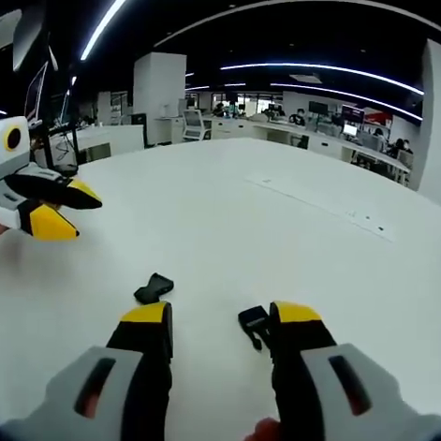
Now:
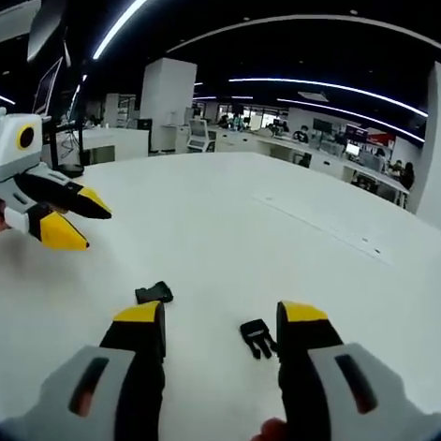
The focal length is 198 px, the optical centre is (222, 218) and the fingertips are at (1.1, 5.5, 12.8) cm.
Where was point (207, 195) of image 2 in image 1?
[202, 181]
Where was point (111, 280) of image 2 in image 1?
[108, 272]
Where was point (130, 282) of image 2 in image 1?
[127, 273]
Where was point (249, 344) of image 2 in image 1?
[248, 333]
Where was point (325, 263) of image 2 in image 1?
[326, 243]
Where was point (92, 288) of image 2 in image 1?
[89, 283]
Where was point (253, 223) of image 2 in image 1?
[250, 206]
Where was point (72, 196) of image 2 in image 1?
[62, 189]
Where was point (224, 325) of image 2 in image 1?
[223, 313]
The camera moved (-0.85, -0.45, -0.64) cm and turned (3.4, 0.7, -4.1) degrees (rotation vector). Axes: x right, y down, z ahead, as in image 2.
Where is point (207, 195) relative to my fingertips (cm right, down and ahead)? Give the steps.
In image 1: (202, 181)
Lens distortion: small
Corrected for the turn = (202, 181) rotated by (-3.4, -0.7, 4.1) degrees = (202, 192)
Parallax in x = 202 − 207 = -5 px, too small to triangulate
Depth ≈ 37.1 cm
Right of the camera = (x − centre x) × depth ÷ focal length = (207 − 222) × 37.1 ÷ 198 = -2.8 cm
Down from the camera = (y − centre y) × depth ÷ focal length = (195 − 218) × 37.1 ÷ 198 = -4.3 cm
Offset = (right, down, depth) − fingertips = (-2.8, -4.3, 37.1) − (1.1, 5.5, 12.8) = (-3.9, -9.8, 24.3) cm
Between the fingers? no
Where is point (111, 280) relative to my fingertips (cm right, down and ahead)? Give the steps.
In image 1: (108, 272)
Lens distortion: too large to triangulate
Depth ≈ 15.9 cm
Right of the camera ≈ -10.4 cm
Down from the camera ≈ 5.9 cm
Offset = (right, down, depth) − fingertips = (-10.4, 5.9, 15.9) − (1.1, 5.5, 12.8) = (-11.5, 0.4, 3.1) cm
Between the fingers? no
